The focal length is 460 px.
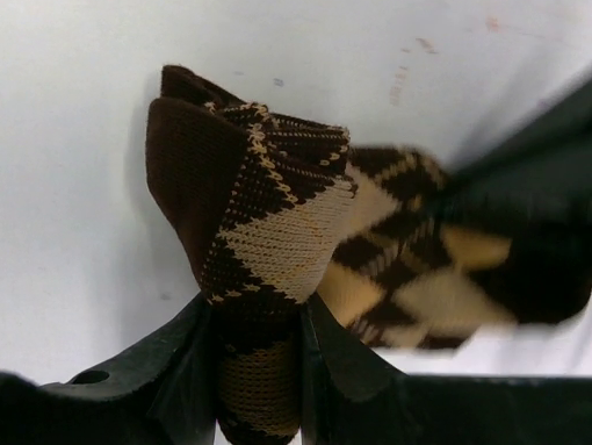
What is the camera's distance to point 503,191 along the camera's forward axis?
134 millimetres

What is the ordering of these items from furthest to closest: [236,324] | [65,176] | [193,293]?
[193,293] → [65,176] → [236,324]

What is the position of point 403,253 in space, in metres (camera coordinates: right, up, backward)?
(0.038, -0.011, -0.163)

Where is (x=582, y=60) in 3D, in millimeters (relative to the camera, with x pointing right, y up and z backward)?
(113, 64, -186)

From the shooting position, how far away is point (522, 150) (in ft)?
0.444

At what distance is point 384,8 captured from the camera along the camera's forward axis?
0.490ft

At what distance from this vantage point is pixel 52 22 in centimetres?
11.8

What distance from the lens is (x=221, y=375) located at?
0.117 meters

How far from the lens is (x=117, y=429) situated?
50 millimetres

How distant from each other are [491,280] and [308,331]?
10.3cm

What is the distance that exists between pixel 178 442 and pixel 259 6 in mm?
118

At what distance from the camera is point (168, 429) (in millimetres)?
69

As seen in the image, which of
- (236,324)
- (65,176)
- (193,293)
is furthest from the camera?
(193,293)

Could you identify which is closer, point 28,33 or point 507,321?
point 28,33

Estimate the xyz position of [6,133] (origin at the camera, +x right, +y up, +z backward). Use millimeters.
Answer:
(-80, 25, -123)

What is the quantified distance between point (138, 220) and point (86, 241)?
0.057 feet

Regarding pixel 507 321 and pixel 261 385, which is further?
pixel 507 321

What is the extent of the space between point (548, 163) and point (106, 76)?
0.123 m

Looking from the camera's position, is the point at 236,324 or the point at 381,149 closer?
the point at 236,324

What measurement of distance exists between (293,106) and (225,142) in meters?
0.052

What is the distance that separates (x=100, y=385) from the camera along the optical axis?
6.6 cm

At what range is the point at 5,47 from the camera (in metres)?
0.116

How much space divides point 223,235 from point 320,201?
24mm
